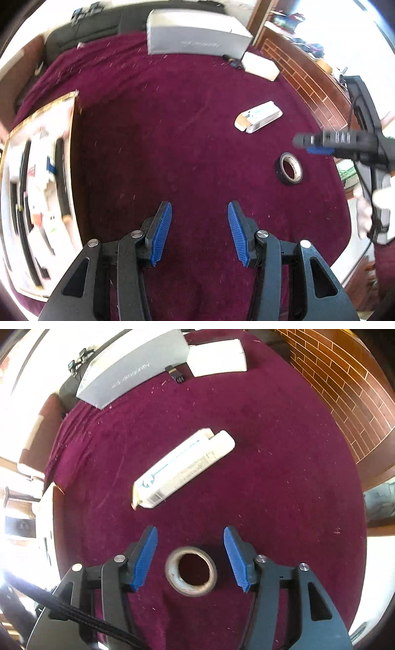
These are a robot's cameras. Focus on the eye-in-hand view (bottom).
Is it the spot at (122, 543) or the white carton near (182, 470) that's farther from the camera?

The spot at (122, 543)

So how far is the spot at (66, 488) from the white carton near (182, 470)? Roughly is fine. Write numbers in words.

Thirty-six centimetres

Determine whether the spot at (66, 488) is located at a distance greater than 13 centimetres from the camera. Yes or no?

Yes

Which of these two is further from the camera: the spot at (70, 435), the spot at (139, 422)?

The spot at (70, 435)

